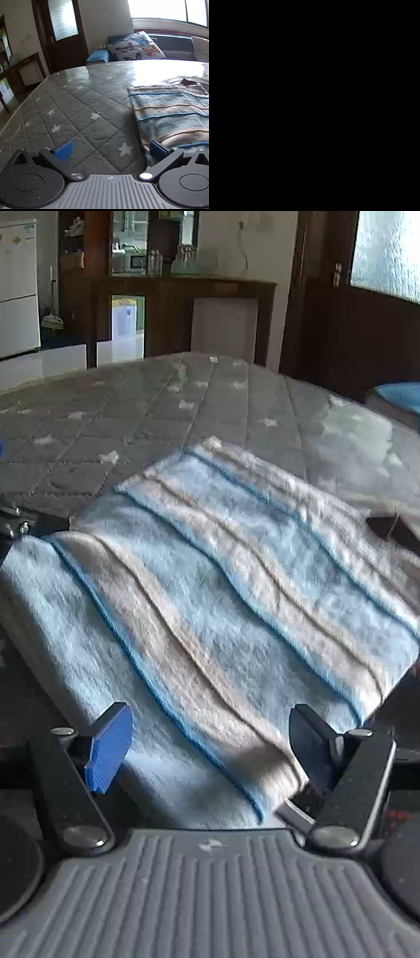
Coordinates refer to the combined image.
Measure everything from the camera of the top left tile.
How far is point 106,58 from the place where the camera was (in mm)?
1209

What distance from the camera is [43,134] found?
0.221m

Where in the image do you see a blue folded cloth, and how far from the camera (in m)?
[99, 54], 1.231 m

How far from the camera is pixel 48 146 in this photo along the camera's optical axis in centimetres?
19.3

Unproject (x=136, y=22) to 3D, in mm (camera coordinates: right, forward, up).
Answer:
(595, 1896, 1647)

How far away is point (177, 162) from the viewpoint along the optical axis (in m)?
0.071

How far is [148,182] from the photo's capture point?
51 millimetres

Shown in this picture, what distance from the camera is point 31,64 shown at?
198.6 cm

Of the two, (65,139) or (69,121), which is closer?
(65,139)

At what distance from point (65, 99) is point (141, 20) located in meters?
2.416

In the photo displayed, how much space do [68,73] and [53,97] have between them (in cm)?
19.0

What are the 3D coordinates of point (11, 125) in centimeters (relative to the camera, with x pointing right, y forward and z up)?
(-27.9, 27.3, -5.6)

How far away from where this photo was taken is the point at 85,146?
18.3 centimetres

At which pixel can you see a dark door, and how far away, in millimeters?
[62, 32], 1917 millimeters

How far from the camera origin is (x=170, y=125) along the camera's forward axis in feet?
0.545

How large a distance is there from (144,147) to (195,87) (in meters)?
0.223

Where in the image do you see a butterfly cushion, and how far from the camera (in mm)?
(136, 46), 1313 mm

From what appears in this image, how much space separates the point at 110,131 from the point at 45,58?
2.276 m

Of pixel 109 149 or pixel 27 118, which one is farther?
pixel 27 118

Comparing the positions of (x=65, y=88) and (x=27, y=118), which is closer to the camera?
(x=27, y=118)
